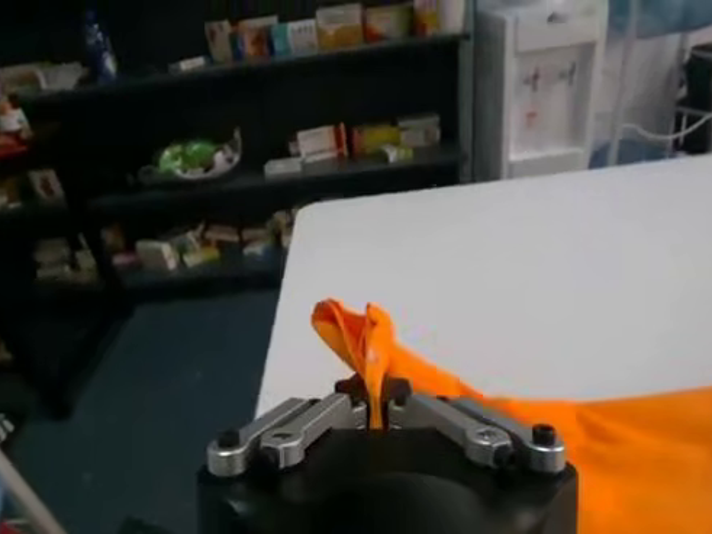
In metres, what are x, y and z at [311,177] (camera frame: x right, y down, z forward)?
(-0.157, -0.309, 1.653)

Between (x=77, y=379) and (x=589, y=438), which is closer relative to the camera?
(x=589, y=438)

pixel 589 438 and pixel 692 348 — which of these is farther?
pixel 692 348

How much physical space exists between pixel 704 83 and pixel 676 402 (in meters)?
1.835

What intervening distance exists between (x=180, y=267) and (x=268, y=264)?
371 mm

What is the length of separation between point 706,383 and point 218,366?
1504 mm

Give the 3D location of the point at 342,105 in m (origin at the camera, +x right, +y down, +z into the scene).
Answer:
(-0.050, -0.598, 1.767)

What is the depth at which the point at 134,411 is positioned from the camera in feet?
4.872

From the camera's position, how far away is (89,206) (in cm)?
166.0

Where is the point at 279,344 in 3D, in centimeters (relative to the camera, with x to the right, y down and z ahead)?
(-6.6, 6.6, 40.3)

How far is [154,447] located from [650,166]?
138.1 centimetres

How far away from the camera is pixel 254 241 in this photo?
2046 millimetres

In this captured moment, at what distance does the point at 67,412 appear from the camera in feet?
4.895

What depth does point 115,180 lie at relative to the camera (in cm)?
172.7

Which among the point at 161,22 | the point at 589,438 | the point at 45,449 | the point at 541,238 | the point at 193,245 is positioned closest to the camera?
the point at 589,438

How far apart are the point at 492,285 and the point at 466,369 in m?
0.108

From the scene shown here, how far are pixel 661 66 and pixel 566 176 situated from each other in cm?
157.0

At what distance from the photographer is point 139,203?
1663 millimetres

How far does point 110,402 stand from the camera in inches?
60.22

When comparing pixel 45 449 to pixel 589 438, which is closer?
pixel 589 438

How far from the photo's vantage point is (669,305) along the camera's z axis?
379 millimetres

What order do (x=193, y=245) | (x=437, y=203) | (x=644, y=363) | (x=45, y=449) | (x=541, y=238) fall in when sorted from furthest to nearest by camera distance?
(x=193, y=245) → (x=45, y=449) → (x=437, y=203) → (x=541, y=238) → (x=644, y=363)

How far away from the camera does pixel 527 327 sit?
0.380 metres
